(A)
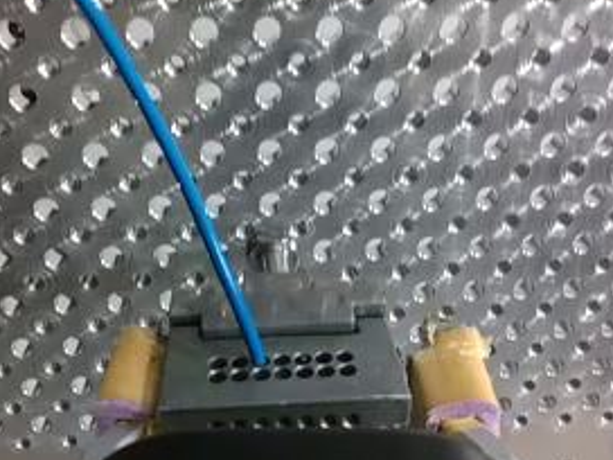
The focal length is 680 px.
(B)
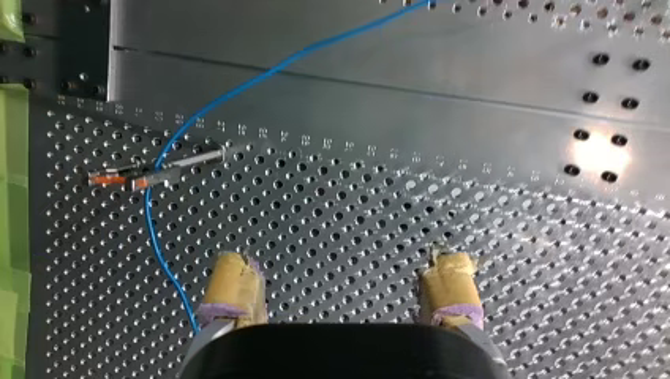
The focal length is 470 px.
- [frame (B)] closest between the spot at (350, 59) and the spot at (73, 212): The spot at (350, 59).
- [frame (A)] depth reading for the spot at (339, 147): 238 millimetres.
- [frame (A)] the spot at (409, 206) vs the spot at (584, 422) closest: The spot at (409, 206).
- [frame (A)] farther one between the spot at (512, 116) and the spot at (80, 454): The spot at (80, 454).
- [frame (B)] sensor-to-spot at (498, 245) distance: 420 millimetres.
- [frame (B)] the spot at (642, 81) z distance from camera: 375 millimetres.
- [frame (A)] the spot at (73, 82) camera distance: 220 millimetres.
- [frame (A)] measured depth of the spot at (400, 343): 281 millimetres.
